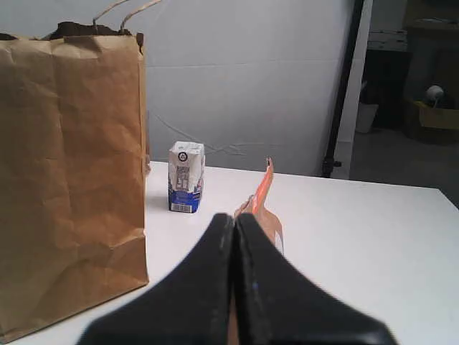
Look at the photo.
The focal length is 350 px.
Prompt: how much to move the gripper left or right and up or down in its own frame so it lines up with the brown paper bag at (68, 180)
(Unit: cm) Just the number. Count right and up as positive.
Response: -13.2, -4.6

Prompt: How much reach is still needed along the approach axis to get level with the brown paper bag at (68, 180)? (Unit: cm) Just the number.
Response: 16.9

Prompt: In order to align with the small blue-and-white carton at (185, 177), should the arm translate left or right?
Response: left

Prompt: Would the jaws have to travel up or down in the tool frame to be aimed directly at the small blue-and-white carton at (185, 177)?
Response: down

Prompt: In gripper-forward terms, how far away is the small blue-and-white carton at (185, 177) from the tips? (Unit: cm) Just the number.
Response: 36.7

